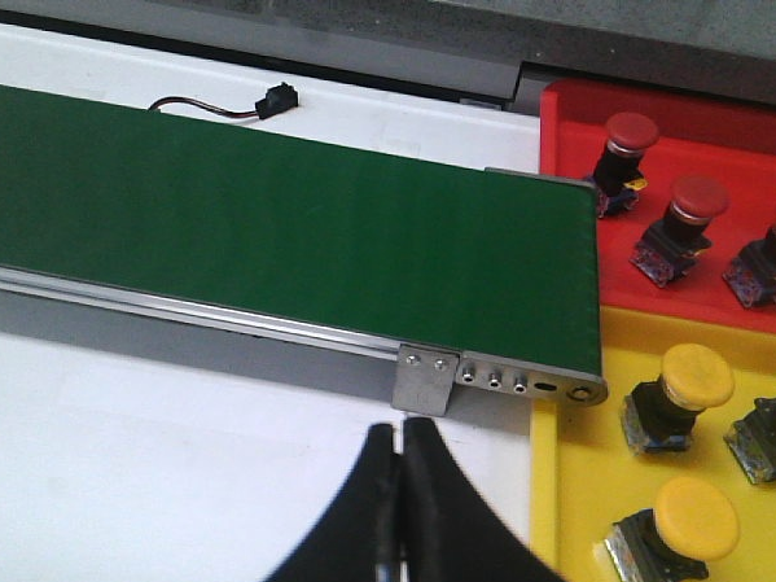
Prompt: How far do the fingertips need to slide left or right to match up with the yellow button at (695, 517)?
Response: For the yellow button at (695, 517): 13.0 centimetres to the right.

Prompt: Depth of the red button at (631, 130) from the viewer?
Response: 46.2 centimetres, roughly.

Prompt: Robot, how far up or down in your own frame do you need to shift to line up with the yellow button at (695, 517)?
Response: A correction of 12.4 centimetres down.

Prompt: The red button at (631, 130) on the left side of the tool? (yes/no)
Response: No.

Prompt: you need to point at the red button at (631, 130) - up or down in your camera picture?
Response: Looks like up.

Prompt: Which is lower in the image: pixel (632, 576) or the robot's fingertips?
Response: Pixel (632, 576) is lower in the image.

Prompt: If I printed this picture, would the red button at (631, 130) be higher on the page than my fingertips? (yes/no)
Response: Yes.

